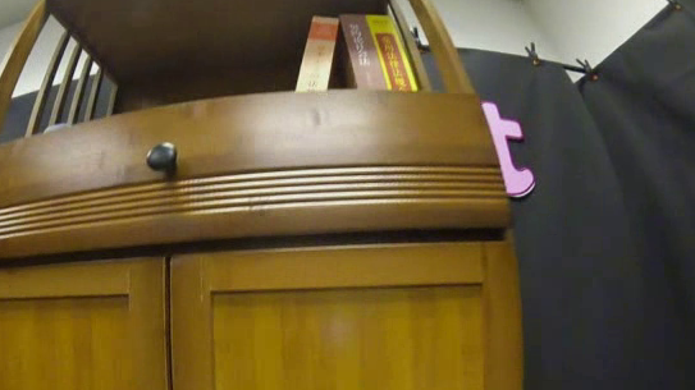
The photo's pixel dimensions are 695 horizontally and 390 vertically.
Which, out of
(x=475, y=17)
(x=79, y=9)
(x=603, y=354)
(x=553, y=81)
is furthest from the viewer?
(x=475, y=17)

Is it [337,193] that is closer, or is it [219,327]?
[219,327]

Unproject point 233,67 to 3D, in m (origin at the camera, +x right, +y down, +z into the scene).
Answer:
(-0.233, -0.338, 0.862)

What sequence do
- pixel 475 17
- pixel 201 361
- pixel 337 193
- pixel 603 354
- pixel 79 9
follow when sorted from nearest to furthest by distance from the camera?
pixel 201 361 → pixel 337 193 → pixel 79 9 → pixel 603 354 → pixel 475 17

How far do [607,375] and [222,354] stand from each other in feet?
3.059

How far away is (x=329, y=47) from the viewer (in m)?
0.596

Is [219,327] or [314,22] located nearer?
[219,327]

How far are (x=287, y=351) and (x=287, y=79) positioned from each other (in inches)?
27.60

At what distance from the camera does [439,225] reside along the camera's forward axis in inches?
13.02

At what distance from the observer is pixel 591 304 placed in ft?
2.713

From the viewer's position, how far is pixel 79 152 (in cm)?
31.1

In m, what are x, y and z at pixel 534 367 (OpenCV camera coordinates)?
(0.438, 0.392, 0.772)

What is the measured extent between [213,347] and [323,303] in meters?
0.091

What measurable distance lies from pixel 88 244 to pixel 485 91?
106.8 cm

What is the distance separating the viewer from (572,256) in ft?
2.878

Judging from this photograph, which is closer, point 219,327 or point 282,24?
point 219,327

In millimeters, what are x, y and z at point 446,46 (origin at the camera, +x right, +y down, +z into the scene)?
(120, -201, 444)

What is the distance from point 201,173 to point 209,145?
0.099ft

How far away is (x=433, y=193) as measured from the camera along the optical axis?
335 millimetres

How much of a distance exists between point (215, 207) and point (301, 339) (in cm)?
13.2

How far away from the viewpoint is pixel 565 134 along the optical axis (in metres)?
1.026

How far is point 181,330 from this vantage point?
0.270m

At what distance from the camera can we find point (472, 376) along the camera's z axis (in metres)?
0.283
